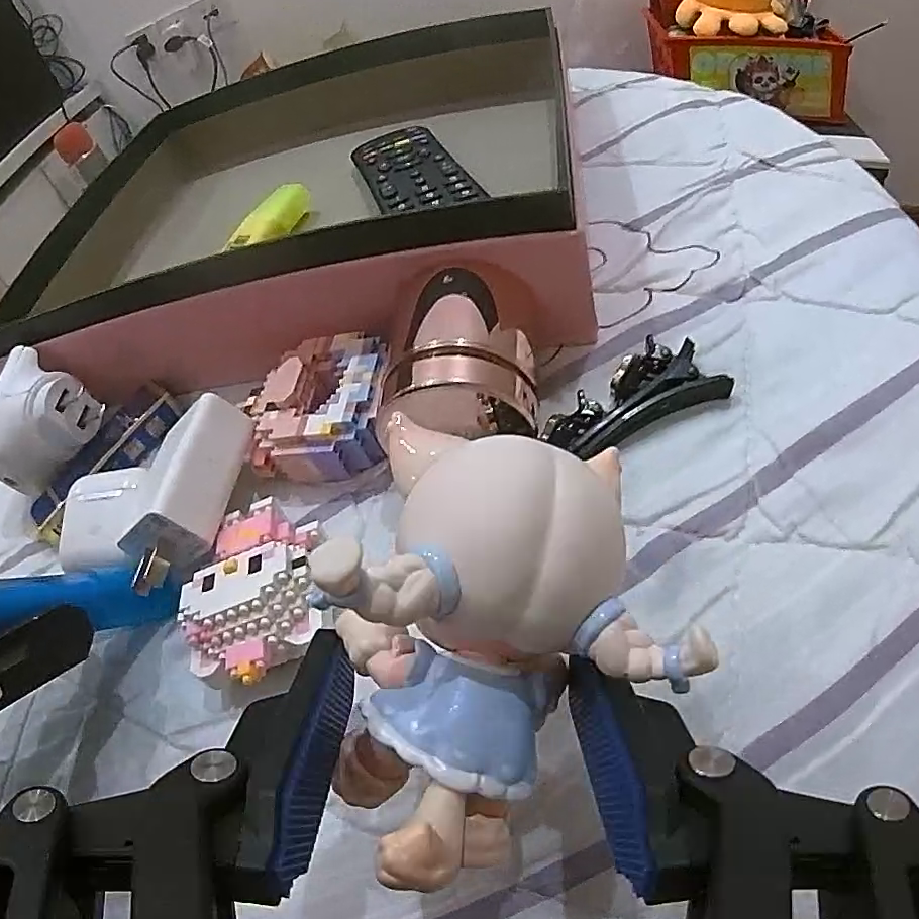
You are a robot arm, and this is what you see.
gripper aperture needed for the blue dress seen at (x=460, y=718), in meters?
0.029 meters
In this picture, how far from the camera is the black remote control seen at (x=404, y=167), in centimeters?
26.7 centimeters
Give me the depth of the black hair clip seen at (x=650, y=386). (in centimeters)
17.7 centimeters
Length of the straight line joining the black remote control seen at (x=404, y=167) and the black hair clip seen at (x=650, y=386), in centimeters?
17.3 centimeters
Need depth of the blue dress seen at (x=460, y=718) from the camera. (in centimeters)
9.6 centimeters
